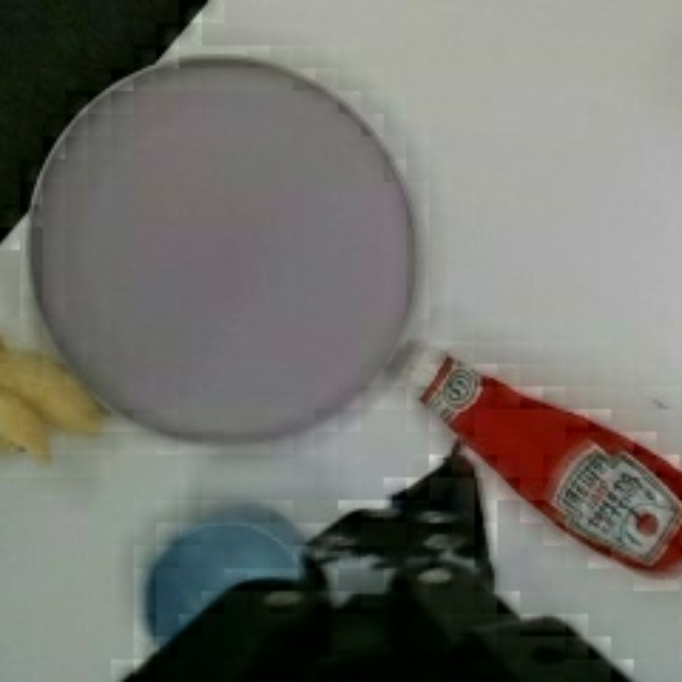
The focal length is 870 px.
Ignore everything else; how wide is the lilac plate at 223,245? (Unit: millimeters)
239 mm

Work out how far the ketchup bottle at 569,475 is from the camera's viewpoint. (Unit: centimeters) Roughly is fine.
52 cm

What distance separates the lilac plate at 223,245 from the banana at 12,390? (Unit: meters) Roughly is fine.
0.15 m

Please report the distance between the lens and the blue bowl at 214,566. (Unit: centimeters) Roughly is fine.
55 cm

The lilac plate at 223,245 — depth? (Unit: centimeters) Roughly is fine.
56 cm

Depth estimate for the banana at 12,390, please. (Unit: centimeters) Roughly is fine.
53 cm

